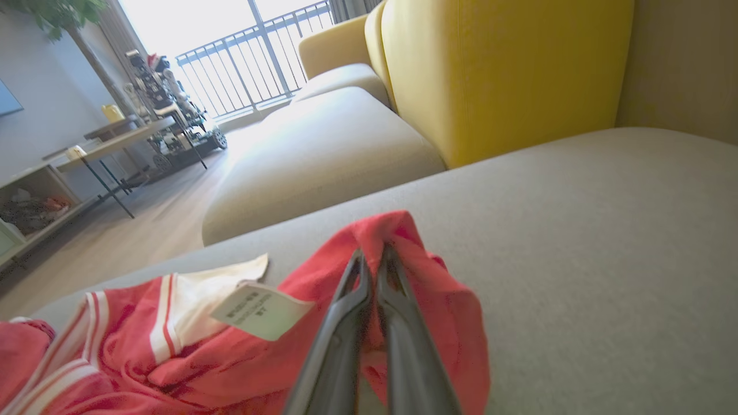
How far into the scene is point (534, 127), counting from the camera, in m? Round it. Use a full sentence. Point (534, 127) is at a depth of 0.51 meters.
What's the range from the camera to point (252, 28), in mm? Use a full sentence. Point (252, 28) has a depth from the camera of 3164 millimeters.
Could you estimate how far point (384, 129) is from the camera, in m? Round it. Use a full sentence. The camera sees point (384, 129) at a depth of 0.70 meters.
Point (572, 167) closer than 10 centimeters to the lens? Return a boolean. false
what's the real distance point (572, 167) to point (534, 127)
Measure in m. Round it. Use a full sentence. Measured point to point, point (572, 167) and point (534, 127) are 0.23 meters apart.
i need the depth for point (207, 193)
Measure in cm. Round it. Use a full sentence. Measured from the camera, point (207, 193) is 183 centimeters away.
